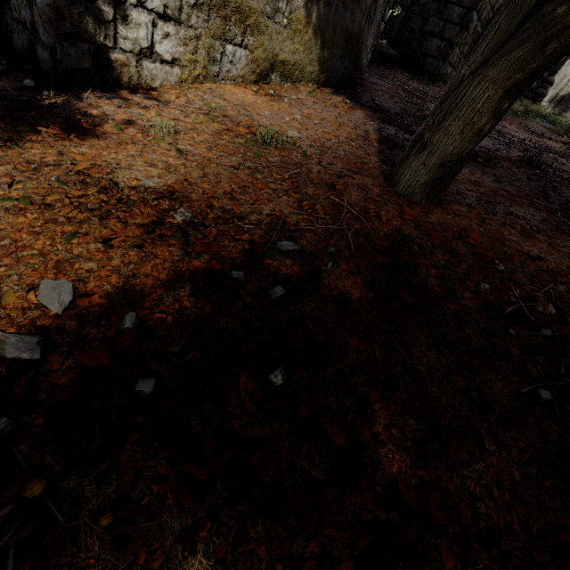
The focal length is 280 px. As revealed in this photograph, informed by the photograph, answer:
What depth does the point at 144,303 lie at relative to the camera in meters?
1.25

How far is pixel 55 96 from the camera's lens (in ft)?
8.82

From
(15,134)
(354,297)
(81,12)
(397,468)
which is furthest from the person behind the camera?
(81,12)

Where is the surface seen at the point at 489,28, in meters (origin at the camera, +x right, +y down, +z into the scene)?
(1.53, -1.92, 2.13)

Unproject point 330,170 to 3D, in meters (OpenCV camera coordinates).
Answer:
(0.43, -1.08, 2.68)

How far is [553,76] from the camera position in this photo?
10695 mm

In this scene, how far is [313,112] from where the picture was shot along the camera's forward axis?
4.38 m

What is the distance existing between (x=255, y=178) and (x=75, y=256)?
1263 mm

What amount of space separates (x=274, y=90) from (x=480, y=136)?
3.51 metres

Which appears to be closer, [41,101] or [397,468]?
[397,468]

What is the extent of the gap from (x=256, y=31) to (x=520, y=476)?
5356mm

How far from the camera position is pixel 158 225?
161cm

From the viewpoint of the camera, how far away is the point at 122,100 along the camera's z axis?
2947 mm

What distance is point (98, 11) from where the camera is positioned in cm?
275

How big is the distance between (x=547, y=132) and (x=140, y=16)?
11.1m

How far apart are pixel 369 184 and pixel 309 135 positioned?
1.39 meters

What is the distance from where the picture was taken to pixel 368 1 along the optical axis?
515cm

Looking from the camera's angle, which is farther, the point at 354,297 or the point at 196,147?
the point at 196,147

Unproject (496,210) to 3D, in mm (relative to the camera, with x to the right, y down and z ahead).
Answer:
(2141, -753, 2885)

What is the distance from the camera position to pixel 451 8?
28.2 feet

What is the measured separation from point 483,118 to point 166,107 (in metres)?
3.09

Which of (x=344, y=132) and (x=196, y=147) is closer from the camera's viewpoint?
(x=196, y=147)

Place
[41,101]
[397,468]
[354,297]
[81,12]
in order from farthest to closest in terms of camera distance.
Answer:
[81,12] > [41,101] > [354,297] > [397,468]
